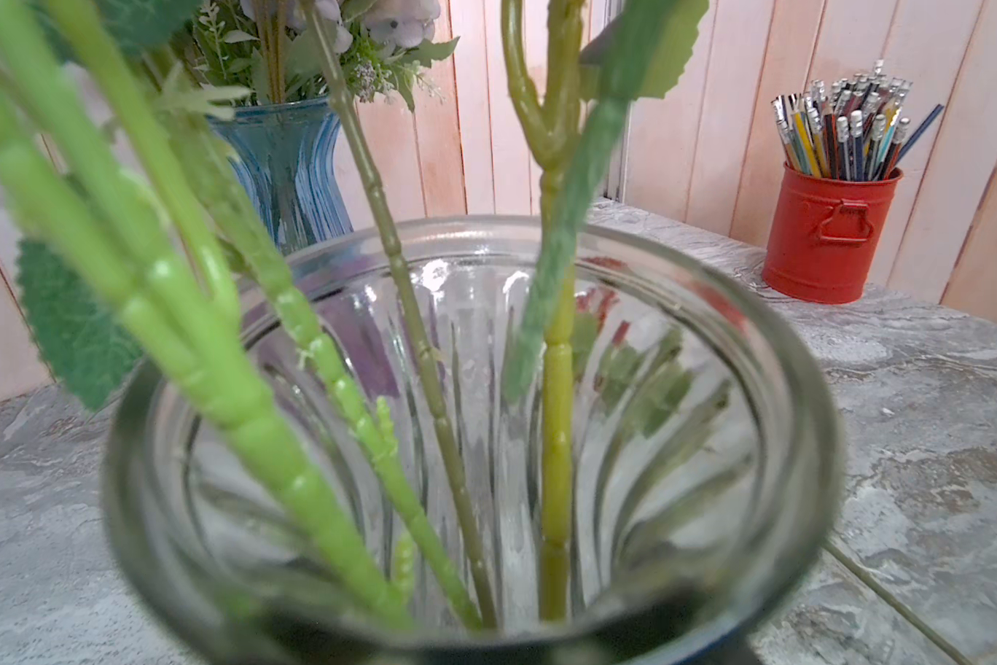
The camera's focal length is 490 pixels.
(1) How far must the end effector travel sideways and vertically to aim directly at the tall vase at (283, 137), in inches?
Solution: Left 4.5 in / up 1.2 in
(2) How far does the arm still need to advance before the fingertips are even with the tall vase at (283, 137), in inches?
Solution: 8.8 in
